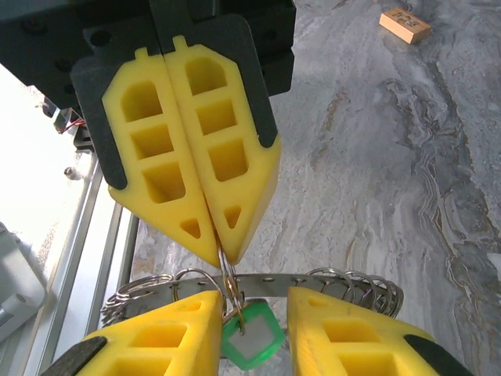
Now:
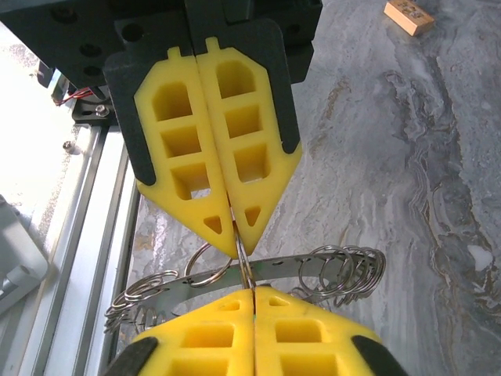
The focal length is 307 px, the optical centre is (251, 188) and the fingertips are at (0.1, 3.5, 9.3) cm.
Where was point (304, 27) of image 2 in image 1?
[280, 31]
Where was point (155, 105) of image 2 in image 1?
[124, 106]
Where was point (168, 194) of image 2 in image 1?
[141, 198]
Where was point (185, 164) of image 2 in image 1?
[157, 164]
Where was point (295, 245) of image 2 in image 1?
[299, 261]
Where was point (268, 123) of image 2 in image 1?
[243, 117]
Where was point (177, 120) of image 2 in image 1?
[147, 120]
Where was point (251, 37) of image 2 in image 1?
[219, 33]
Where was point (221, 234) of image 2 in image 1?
[200, 239]
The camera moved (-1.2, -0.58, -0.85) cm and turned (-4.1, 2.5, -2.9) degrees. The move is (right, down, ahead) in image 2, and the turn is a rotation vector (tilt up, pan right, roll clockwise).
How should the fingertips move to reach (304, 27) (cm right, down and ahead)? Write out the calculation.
In image 1: (280, 31)
Lens distortion: small
Corrected for the turn = (280, 31) rotated by (4.1, -2.5, 2.9) degrees = (276, 4)
Disparity in x = 276 - 304 = -28 px
Pixels from centre = 276 - 251 = 25 px
Depth = (focal length * move right - pixels from centre * move ahead) / disparity = (307 * (-1.2) - 25 * (-0.85)) / (-28) = (-368.4 - (-21.25)) / (-28) = -347.15 / (-28) = 12.4 cm
Right of the camera = (x - centre x) * depth / focal length = (304 - 251) * 12.4 / 307 = 2.1 cm
Down from the camera = (y - centre y) * depth / focal length = (27 - 188) * 12.4 / 307 = -6.5 cm
Offset = (right, down, depth) - fingertips = (2.1, -6.5, 12.4) - (0.1, 3.5, 9.3) = (2.0, -10.0, 3.1) cm
If I closed now, would that point be between the fingertips? no
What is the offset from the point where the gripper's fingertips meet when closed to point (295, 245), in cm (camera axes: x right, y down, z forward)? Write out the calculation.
In image 1: (299, 261)
Lens distortion: small
Corrected for the turn = (299, 261) rotated by (4.1, -2.5, 2.9) degrees = (282, 240)
Disparity in x = 282 - 295 = -13 px
Pixels from centre = 282 - 251 = 31 px
Depth = (focal length * move right - pixels from centre * move ahead) / disparity = (307 * (-1.2) - 31 * (-0.85)) / (-13) = (-368.4 - (-26.35)) / (-13) = -342.05 / (-13) = 26.3 cm
Right of the camera = (x - centre x) * depth / focal length = (295 - 251) * 26.3 / 307 = 3.8 cm
Down from the camera = (y - centre y) * depth / focal length = (245 - 188) * 26.3 / 307 = 4.9 cm
Offset = (right, down, depth) - fingertips = (3.8, 4.9, 26.3) - (0.1, 3.5, 9.3) = (3.7, 1.4, 17.0) cm
If I closed now, would that point be between the fingertips? no
